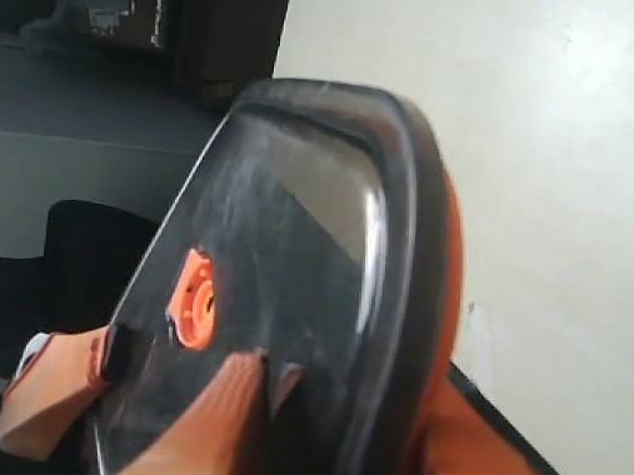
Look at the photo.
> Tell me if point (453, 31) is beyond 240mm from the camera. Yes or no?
yes
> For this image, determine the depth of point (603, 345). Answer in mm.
355mm
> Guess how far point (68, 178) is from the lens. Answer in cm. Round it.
129cm
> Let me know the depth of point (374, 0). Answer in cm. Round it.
59cm
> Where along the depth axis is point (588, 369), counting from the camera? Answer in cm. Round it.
36cm
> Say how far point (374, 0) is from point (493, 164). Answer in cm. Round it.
24cm
